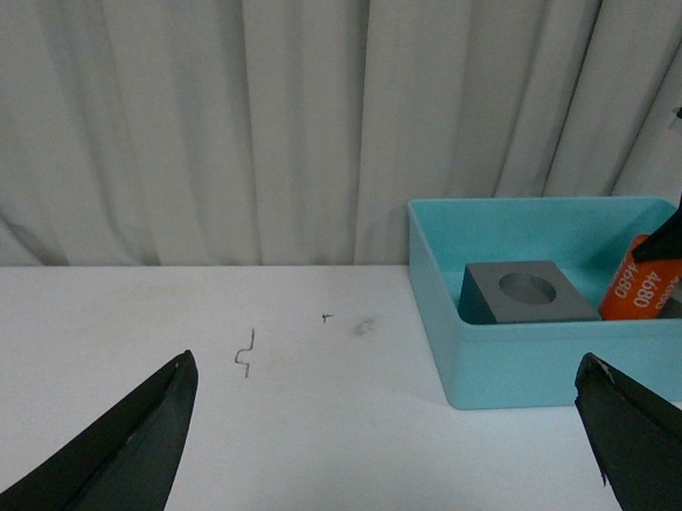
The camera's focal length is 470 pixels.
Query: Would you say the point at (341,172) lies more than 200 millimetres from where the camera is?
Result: yes
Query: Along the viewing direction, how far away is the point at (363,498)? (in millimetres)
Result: 345 millimetres
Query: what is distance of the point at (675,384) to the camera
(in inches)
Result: 16.1 inches
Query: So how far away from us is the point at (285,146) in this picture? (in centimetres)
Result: 51.5 centimetres
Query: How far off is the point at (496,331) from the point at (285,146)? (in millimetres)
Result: 300 millimetres
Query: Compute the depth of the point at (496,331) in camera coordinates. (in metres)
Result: 0.352 metres
